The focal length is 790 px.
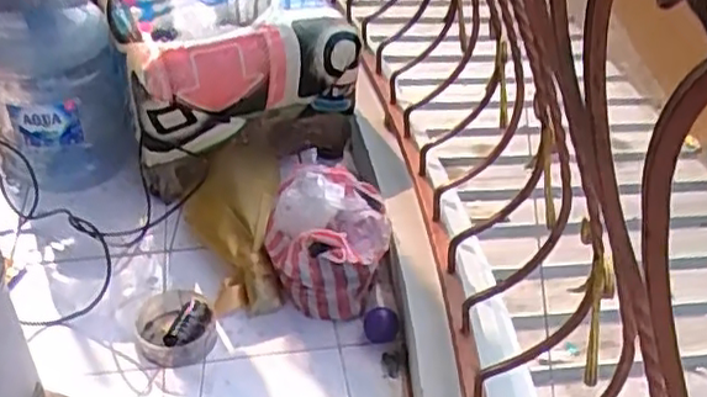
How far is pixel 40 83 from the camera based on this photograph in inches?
61.55

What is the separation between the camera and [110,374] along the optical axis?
130.6 centimetres

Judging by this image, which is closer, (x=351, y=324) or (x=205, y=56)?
(x=351, y=324)

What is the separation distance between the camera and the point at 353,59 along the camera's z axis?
154.4cm

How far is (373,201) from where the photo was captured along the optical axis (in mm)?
1385

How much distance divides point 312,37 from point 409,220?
16.09 inches

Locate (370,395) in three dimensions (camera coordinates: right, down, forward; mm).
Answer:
(28, 318, 1256)

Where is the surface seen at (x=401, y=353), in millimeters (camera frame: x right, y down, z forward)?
(80, 257, 1294)

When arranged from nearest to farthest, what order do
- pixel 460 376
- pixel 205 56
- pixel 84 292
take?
pixel 460 376
pixel 205 56
pixel 84 292

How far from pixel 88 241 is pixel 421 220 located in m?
0.631

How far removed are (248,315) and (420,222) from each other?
348mm

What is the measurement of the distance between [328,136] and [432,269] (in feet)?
1.825

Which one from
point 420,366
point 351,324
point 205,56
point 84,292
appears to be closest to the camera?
point 420,366

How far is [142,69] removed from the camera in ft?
4.805

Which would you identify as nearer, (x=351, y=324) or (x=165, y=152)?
(x=351, y=324)

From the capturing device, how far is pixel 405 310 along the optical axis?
1.327 meters

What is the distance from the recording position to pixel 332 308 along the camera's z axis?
137.5 cm

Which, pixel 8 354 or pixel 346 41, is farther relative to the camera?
pixel 346 41

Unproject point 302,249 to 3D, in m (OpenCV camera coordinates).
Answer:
(-0.086, 0.087, 1.319)

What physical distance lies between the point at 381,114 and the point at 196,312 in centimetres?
61.7

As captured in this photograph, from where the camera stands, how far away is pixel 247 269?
4.630ft

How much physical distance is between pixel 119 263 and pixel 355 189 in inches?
21.71

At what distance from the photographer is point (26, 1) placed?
121.1 cm
